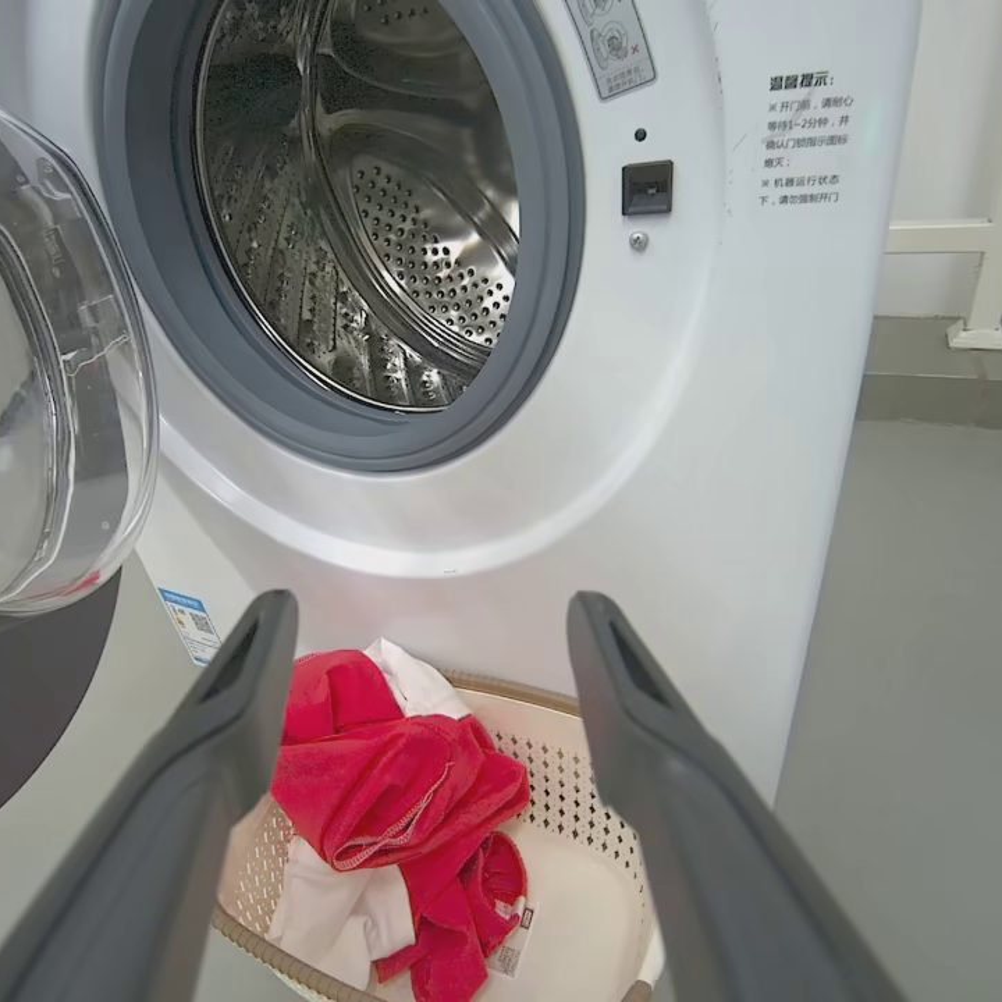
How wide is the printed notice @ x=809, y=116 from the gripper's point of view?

1.1 in

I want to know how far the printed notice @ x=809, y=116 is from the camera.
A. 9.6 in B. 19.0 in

A.

